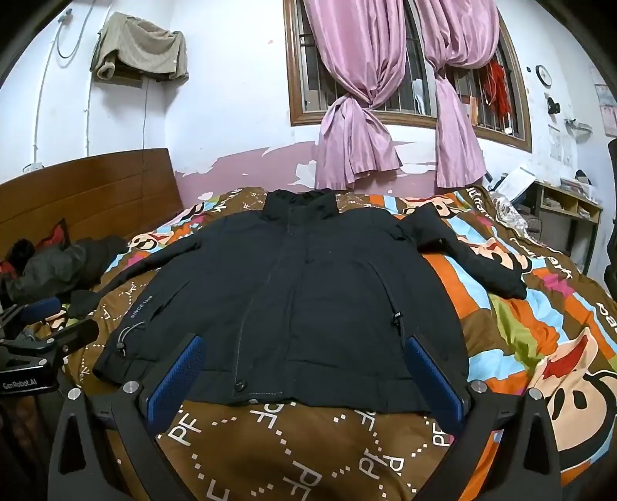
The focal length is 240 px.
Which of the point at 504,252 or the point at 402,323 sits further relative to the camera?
the point at 504,252

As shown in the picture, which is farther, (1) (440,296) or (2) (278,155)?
(2) (278,155)

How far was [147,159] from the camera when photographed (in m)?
1.069

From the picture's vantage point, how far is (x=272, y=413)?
15.2 centimetres

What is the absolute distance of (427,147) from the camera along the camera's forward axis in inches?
45.86

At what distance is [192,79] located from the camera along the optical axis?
110.8 cm

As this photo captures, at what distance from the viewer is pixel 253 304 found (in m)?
0.285

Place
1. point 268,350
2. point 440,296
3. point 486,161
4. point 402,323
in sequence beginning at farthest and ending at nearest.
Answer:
1. point 486,161
2. point 440,296
3. point 402,323
4. point 268,350

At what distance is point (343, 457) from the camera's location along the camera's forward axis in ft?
0.413

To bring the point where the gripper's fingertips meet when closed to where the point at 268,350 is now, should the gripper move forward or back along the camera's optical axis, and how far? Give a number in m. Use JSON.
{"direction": "forward", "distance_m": 0.079}

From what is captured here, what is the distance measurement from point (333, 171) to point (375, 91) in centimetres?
58.5

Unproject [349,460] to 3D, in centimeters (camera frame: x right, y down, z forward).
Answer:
(3.2, 13.7, 12.5)

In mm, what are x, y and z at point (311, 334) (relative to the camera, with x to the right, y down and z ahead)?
(7, 66, 231)

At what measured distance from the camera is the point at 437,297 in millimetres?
289

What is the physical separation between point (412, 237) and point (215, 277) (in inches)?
16.45

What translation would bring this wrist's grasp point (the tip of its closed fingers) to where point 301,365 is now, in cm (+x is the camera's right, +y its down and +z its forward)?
(-0.4, 4.7, 6.4)

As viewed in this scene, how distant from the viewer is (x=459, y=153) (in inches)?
40.70

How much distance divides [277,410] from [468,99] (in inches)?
70.47

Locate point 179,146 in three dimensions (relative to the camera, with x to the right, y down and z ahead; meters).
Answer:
(-0.874, -0.854, 1.324)

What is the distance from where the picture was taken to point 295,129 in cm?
127.8

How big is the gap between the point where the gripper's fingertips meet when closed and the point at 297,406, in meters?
0.077

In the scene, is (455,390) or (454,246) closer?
(455,390)

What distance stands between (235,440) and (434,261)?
1.460 feet

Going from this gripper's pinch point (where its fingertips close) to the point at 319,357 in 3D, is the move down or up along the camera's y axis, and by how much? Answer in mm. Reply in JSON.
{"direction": "down", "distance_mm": 44}

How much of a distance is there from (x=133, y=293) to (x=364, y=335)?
41.3cm

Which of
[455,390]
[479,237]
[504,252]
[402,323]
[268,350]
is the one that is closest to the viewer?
[455,390]

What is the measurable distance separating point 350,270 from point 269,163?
4.192ft
